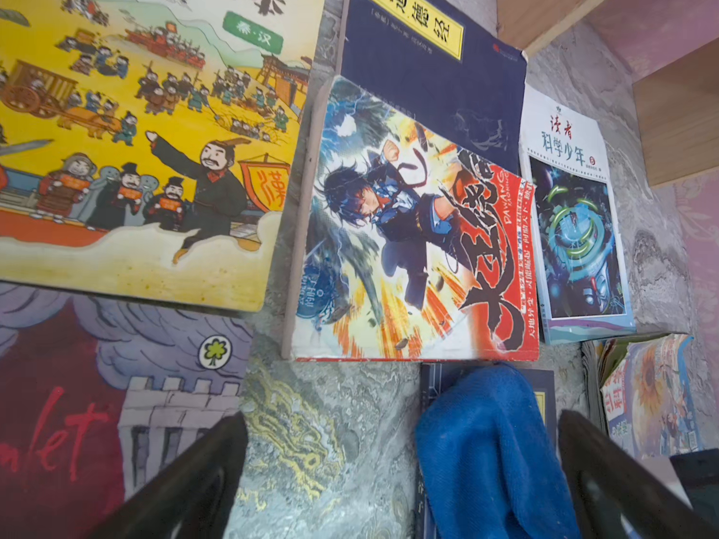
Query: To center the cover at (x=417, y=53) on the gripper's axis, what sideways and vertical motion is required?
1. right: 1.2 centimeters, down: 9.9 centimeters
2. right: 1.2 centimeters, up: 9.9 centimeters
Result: 2. right: 1.2 centimeters, up: 9.9 centimeters
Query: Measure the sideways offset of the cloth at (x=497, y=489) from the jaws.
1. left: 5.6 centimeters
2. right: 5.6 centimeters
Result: 2. right: 5.6 centimeters
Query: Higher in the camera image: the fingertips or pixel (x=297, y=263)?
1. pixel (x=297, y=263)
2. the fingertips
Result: 1. pixel (x=297, y=263)
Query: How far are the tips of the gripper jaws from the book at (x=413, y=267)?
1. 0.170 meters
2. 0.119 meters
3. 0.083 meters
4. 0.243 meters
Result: 2. 0.119 meters
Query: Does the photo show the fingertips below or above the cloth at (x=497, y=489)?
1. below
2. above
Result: 2. above
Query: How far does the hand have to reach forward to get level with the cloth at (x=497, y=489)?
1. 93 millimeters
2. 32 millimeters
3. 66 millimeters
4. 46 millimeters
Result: 4. 46 millimeters
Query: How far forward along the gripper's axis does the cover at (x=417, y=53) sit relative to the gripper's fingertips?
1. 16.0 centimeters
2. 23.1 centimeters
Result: 2. 23.1 centimeters
